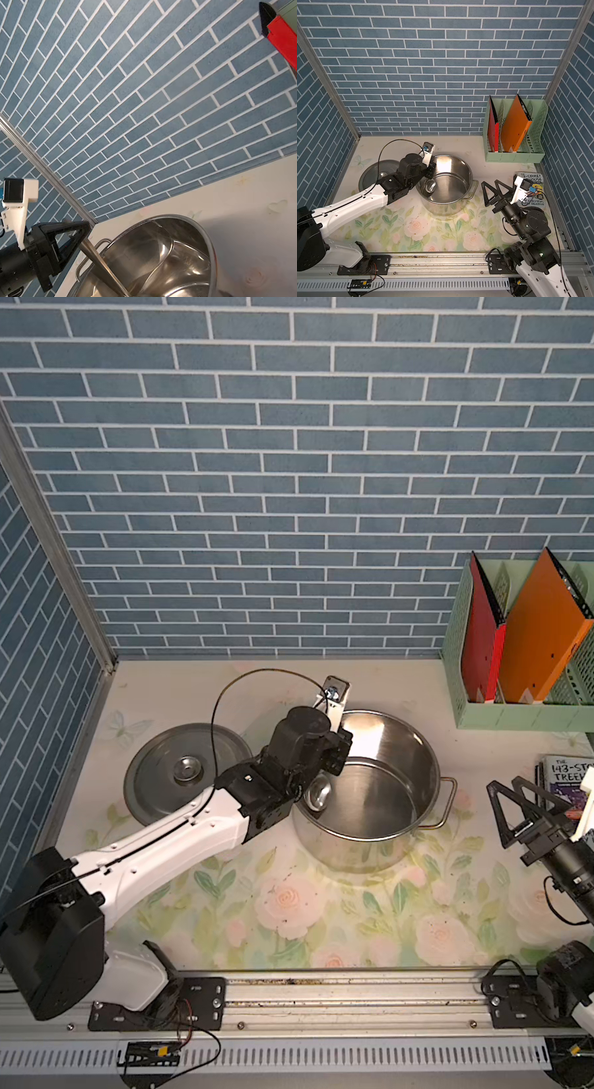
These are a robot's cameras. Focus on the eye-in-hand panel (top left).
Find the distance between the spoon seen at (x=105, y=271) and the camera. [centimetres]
38.6 centimetres

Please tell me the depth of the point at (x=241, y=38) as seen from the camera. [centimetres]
56.7 centimetres

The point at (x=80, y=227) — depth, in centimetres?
33.0 centimetres

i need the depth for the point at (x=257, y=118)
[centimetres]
64.2 centimetres

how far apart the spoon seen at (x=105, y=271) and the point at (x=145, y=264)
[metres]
0.088 metres

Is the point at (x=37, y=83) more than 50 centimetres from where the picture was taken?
yes

